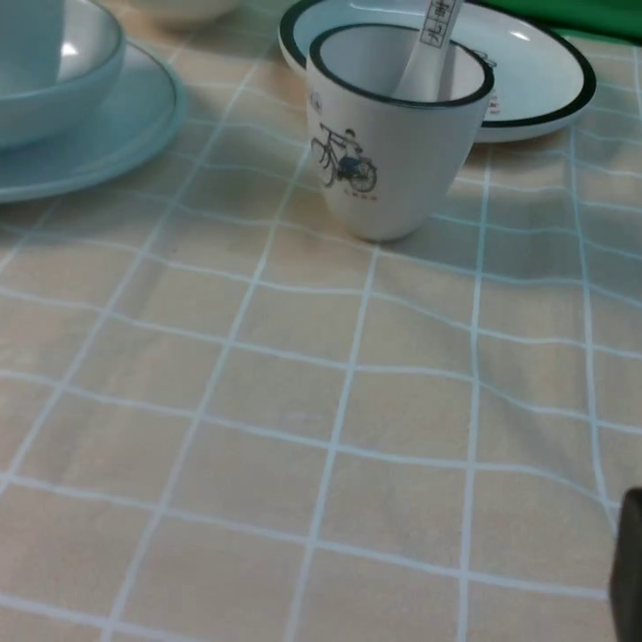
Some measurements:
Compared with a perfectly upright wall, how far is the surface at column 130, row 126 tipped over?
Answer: Approx. 83 degrees.
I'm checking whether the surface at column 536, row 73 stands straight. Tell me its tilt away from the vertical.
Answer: Approx. 70 degrees.
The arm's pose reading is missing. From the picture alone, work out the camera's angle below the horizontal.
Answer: Approx. 42 degrees.
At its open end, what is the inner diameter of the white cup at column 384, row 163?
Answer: Approx. 71 mm.
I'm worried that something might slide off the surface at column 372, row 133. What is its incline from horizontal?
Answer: Approx. 83 degrees.
